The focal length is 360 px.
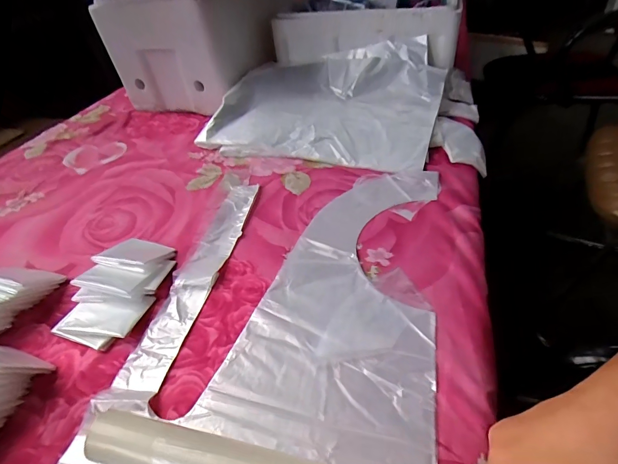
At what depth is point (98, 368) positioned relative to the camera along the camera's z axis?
36.8 centimetres

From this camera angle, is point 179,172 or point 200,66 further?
point 200,66

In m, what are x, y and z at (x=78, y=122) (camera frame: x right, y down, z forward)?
(-0.538, -0.255, 0.838)

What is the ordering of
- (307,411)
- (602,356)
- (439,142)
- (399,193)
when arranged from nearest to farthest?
(307,411)
(602,356)
(399,193)
(439,142)

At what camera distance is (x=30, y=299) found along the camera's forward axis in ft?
1.394

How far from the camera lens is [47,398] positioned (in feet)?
1.139

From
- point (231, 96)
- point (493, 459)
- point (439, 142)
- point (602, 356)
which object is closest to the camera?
point (493, 459)

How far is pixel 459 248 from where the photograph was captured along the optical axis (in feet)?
1.466

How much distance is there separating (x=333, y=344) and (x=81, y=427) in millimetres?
242

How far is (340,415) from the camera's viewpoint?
1.027ft

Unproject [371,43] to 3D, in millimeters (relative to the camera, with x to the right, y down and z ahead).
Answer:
(130, -390, 742)

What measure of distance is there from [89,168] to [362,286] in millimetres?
571

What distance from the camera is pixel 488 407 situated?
31.3 centimetres

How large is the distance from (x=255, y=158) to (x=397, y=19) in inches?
15.80

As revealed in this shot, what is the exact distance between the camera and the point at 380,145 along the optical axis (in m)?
0.613

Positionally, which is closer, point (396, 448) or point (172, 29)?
point (396, 448)

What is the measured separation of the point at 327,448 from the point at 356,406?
4.3cm

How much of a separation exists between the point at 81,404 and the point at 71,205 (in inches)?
14.49

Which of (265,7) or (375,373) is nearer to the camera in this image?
(375,373)

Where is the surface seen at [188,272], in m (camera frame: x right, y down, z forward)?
(-0.149, 0.050, 0.445)

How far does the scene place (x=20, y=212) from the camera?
0.590 metres

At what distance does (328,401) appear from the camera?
322 mm

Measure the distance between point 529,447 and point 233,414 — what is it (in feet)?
0.748
